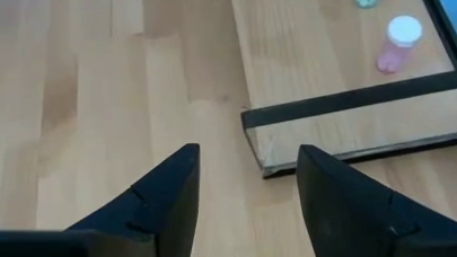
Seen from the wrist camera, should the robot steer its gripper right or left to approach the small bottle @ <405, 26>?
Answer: right
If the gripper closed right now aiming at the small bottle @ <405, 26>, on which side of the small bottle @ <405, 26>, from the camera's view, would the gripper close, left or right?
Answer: left
